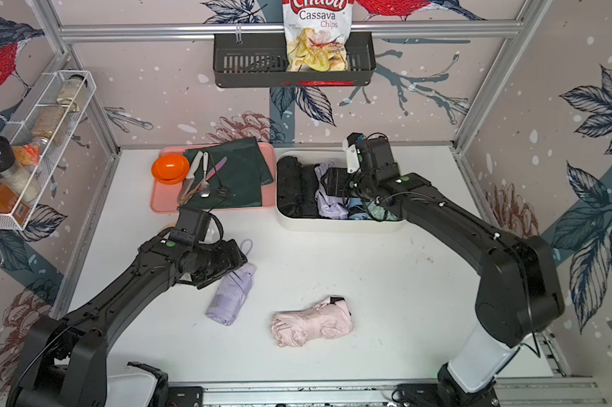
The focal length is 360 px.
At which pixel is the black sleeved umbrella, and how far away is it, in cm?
(288, 168), 104.0 cm
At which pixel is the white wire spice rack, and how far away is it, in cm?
(13, 185), 67.0 cm
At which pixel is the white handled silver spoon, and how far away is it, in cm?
(204, 188), 111.8 cm
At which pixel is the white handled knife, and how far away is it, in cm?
(189, 180), 113.4 cm
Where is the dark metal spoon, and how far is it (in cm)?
(222, 190), 109.4 cm
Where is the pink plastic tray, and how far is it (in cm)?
(177, 149), 122.1 cm
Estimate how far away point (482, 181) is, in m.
1.172
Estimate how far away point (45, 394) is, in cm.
41.9
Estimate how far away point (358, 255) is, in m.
0.974
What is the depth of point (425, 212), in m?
0.595
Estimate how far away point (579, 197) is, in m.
0.801
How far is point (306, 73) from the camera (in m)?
0.891
